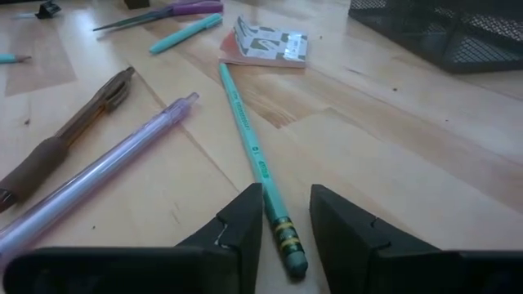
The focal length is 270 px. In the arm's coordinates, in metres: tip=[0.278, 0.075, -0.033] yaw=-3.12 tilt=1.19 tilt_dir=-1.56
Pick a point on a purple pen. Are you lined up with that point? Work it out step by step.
Purple pen: at (29, 225)
Spot straight below the gripper: (288, 194)
Error right in the image ≈ -0.091 m
Error up in the image ≈ -0.020 m
Image right, in the arm's axes = (cos(yaw), sin(yaw)) = (cos(-3.12), sin(-3.12)) = (-1.000, -0.022)
Image up, in the arm's axes = (-sin(yaw), cos(yaw)) = (0.022, -1.000)
Move = error right × image right + error up × image up = -0.091 × (-1.000, -0.022) + (-0.020) × (0.022, -1.000) = (0.091, 0.022) m
New position = tip + move = (0.278, 0.075) + (0.091, 0.022) = (0.369, 0.097) m
Length of the move = √(0.091² + 0.022²) = 0.094 m
Lined up (within 0.02 m)? 0.094 ≥ 0.02, so no
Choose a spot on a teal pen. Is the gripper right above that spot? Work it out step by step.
Teal pen: at (211, 20)
Spot straight below the gripper: (288, 194)
Error right in the image ≈ -0.066 m
Error up in the image ≈ 0.227 m
Image right, in the arm's axes = (cos(yaw), sin(yaw)) = (cos(-3.12), sin(-3.12)) = (-1.000, -0.022)
Image up, in the arm's axes = (-sin(yaw), cos(yaw)) = (0.022, -1.000)
Move = error right × image right + error up × image up = -0.066 × (-1.000, -0.022) + 0.227 × (0.022, -1.000) = (0.071, -0.226) m
New position = tip + move = (0.278, 0.075) + (0.071, -0.226) = (0.349, -0.151) m
Length of the move = √(0.071² + (-0.226)²) = 0.237 m
Lined up (within 0.02 m)? 0.237 ≥ 0.02, so no
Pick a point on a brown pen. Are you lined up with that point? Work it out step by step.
Brown pen: at (20, 183)
Spot straight below the gripper: (288, 194)
Error right in the image ≈ -0.106 m
Error up in the image ≈ -0.002 m
Image right, in the arm's axes = (cos(yaw), sin(yaw)) = (cos(-3.12), sin(-3.12)) = (-1.000, -0.022)
Image up, in the arm's axes = (-sin(yaw), cos(yaw)) = (0.022, -1.000)
Move = error right × image right + error up × image up = -0.106 × (-1.000, -0.022) + (-0.002) × (0.022, -1.000) = (0.106, 0.004) m
New position = tip + move = (0.278, 0.075) + (0.106, 0.004) = (0.384, 0.079) m
Length of the move = √(0.106² + 0.004²) = 0.106 m
Lined up (within 0.02 m)? 0.106 ≥ 0.02, so no
